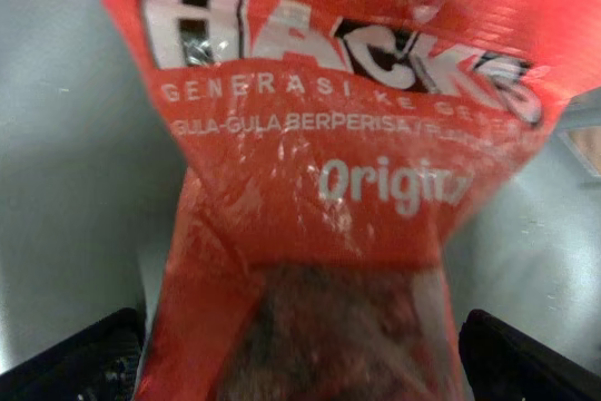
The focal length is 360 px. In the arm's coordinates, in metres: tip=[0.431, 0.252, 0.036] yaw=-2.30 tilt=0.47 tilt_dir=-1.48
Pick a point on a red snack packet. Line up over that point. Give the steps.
Red snack packet: pixel (357, 113)
Spot straight below the gripper: (294, 328)
Gap right in the picture ≈ 0.017 m
Gap up in the picture ≈ 0.056 m
Picture right, in the arm's axes = (cos(yaw), sin(yaw)) = (cos(-2.30), sin(-2.30)) = (-0.666, -0.746)
Picture up, in the arm's axes = (-sin(yaw), cos(yaw)) = (0.746, -0.666)
Move = gap right × picture right + gap up × picture up = 0.017 × (-0.666, -0.746) + 0.056 × (0.746, -0.666) = (0.030, -0.050) m
New position = tip + move = (0.431, 0.252) + (0.030, -0.050) = (0.461, 0.202) m
Length of the move = √(0.030² + (-0.050)²) = 0.058 m
Lined up already (within 0.02 m)? 0.058 ≥ 0.02, so no
